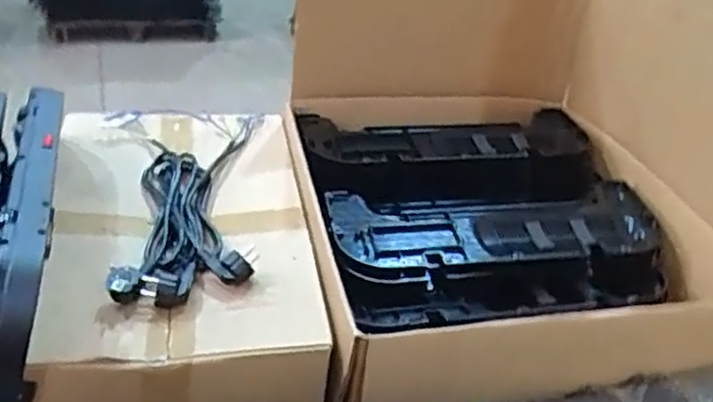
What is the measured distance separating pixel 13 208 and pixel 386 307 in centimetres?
44.8

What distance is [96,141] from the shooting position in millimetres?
1065

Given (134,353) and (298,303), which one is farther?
(298,303)

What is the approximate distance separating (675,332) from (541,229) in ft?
0.853

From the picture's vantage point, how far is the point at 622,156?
111.4cm

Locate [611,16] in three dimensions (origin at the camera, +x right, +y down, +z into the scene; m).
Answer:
(0.396, -0.287, 1.094)

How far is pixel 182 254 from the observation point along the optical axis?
33.53 inches

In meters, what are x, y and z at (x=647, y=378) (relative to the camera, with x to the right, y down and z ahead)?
(0.347, 0.211, 0.838)

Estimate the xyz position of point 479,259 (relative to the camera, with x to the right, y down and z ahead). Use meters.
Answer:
(0.168, 0.080, 0.961)

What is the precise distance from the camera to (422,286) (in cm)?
92.5

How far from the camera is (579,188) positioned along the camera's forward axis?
1095 mm

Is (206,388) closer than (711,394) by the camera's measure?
Yes

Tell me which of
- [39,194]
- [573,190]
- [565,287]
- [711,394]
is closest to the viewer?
[39,194]

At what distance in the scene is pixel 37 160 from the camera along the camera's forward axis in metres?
0.803

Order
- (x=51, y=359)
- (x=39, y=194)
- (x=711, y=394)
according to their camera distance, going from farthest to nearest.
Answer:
(x=711, y=394) > (x=39, y=194) > (x=51, y=359)

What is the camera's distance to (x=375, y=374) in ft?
2.427

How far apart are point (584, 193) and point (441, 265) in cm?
31.0

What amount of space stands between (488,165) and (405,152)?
13.0 centimetres

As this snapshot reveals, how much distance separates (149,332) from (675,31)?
84.8 centimetres

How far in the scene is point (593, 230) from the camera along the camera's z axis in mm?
1010

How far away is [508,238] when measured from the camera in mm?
1011

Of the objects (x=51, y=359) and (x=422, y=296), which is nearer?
(x=51, y=359)

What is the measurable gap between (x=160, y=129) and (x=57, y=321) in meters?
0.456
